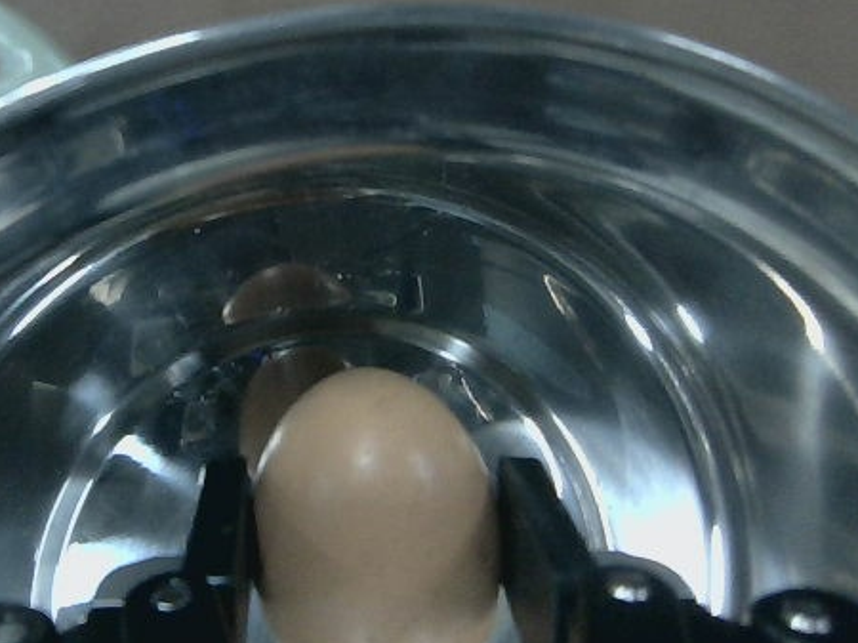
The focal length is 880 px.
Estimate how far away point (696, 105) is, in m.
0.12
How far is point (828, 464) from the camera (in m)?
0.16
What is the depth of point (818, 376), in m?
0.16
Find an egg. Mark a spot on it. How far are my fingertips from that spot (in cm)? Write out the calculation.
Where the fingertips would meet: at (370, 514), depth ~ 16.0 cm
Egg: at (376, 508), depth ~ 13.6 cm
Forward = object depth - fingertip depth = 13.6 - 16.0 = -2.4 cm
Right of the fingertips ~ -0.1 cm
Down from the fingertips ~ -1.0 cm
Distance = sqrt(forward**2 + right**2 + down**2) = sqrt((-2.4)**2 + (-0.1)**2 + (-1.0)**2) = 2.6 cm
